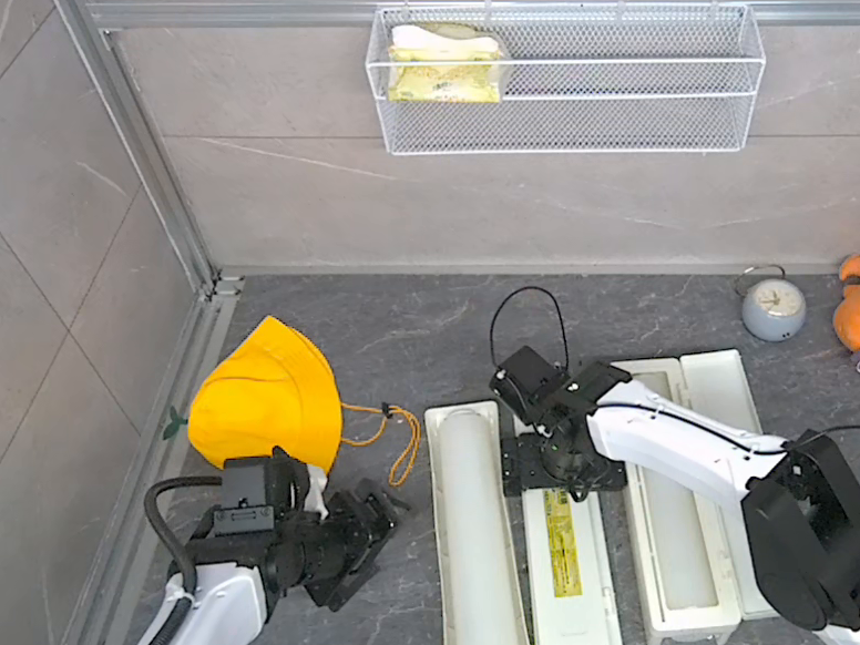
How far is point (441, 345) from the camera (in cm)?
114.5
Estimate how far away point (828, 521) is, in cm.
62.6
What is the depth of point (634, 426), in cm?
69.7
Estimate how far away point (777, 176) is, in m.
1.14
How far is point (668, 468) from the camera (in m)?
0.67
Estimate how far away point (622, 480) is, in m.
0.93
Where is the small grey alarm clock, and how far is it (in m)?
(773, 307), 1.132 m
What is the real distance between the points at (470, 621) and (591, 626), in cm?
12.9
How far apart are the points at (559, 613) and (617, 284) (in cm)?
52.2
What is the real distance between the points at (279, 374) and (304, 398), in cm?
5.6
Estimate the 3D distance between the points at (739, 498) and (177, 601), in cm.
40.4
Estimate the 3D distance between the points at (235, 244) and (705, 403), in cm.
75.1
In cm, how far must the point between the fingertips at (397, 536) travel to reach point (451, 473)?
10.4
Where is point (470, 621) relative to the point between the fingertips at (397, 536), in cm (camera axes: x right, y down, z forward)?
8.4, 7.7, -4.1
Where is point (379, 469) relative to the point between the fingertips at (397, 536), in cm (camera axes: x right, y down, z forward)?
-4.9, -5.1, 14.0
